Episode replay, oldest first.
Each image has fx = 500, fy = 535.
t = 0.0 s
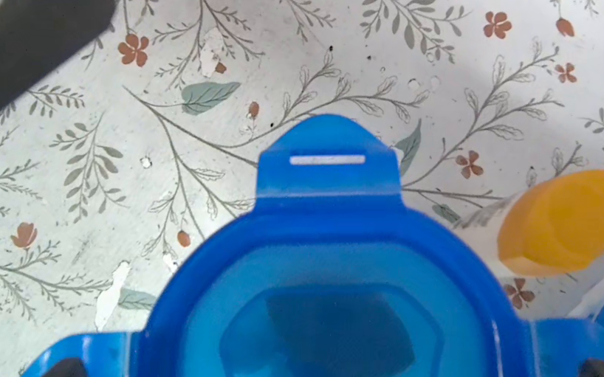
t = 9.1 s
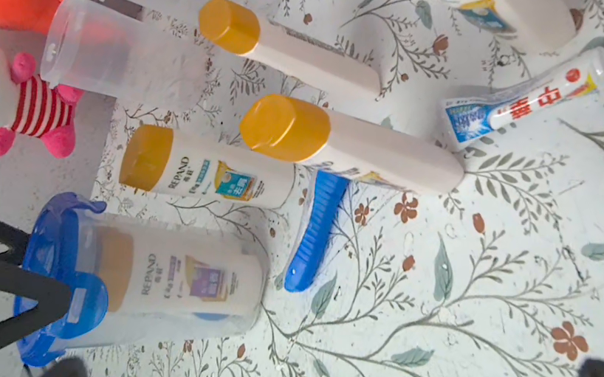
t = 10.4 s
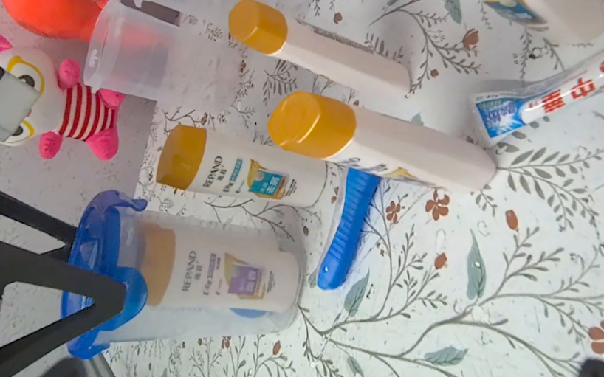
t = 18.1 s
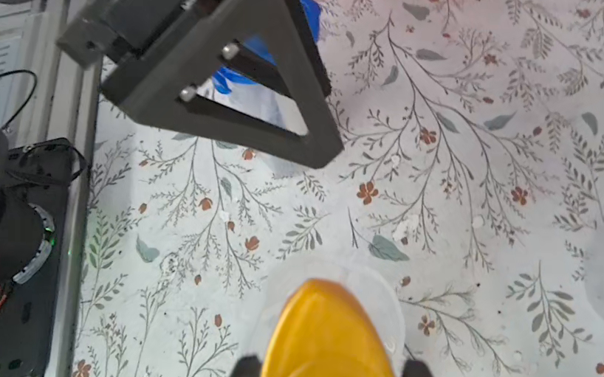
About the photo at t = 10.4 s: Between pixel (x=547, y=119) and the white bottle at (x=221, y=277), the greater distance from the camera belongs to the white bottle at (x=221, y=277).
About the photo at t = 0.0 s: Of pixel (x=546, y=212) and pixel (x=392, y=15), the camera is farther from pixel (x=392, y=15).
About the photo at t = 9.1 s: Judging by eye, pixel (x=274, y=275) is 38.3 cm from the camera.
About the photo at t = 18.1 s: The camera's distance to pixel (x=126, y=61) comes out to 16.0 cm.
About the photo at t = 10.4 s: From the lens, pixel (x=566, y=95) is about 21.4 cm away.
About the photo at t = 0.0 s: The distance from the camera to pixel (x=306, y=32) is 27.7 cm.
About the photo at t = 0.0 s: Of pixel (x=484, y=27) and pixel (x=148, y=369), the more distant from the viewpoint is pixel (x=484, y=27).
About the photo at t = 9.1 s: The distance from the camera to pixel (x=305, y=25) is 40.2 cm.
